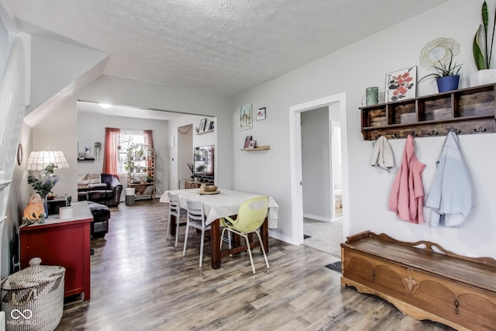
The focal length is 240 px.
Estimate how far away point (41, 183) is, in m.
2.238
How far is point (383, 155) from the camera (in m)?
2.443
